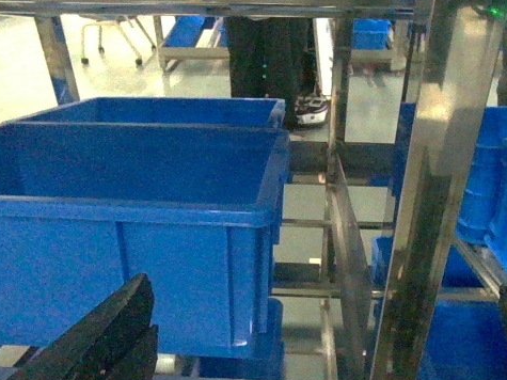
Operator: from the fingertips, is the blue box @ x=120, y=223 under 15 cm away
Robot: no
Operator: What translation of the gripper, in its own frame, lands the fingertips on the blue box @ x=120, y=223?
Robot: 16.2 cm to the left / 15.7 cm down / 23.6 cm forward
